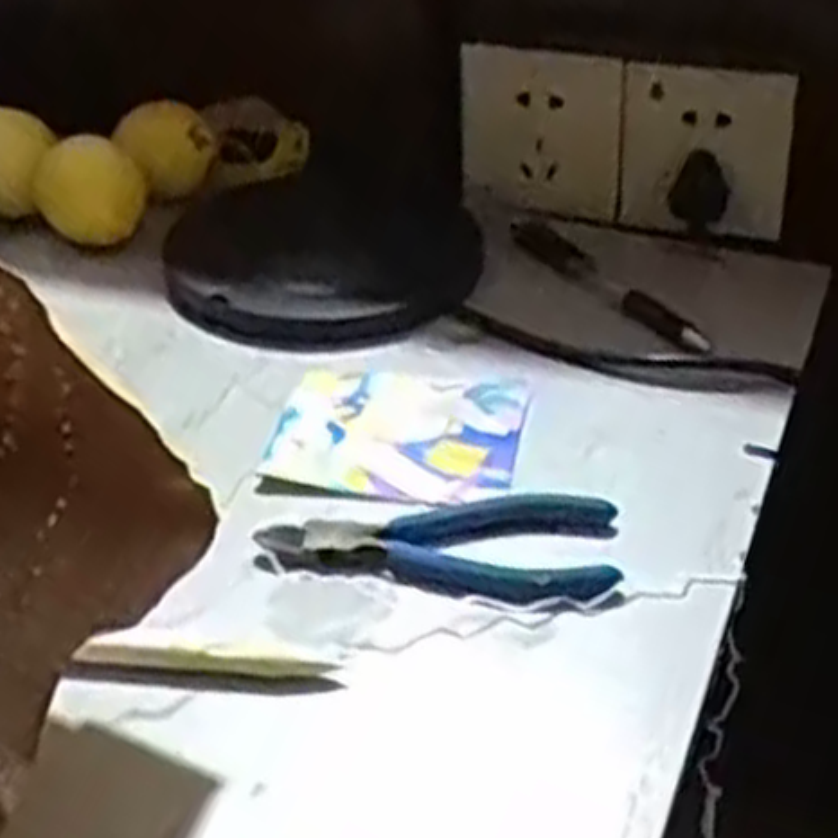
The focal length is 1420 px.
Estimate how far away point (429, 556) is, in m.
0.49
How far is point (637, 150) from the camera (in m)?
0.72
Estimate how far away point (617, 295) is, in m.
0.67
